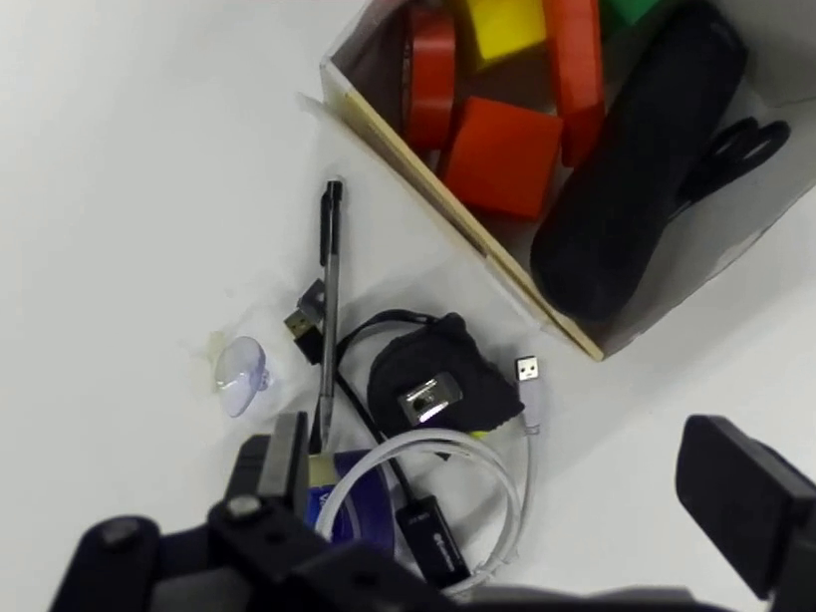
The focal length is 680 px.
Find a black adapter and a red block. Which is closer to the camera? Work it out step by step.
Black adapter: pixel (432, 541), depth ≈ 40.6 cm
Red block: pixel (504, 155), depth ≈ 32.6 cm
Depths: 32.6 < 40.6
Closer to the camera: red block
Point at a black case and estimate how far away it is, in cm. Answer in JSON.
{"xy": [641, 164], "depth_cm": 30.2}
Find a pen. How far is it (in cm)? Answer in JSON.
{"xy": [332, 294], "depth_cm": 38.0}
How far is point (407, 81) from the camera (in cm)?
33.2
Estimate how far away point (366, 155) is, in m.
0.38
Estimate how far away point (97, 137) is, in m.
0.37
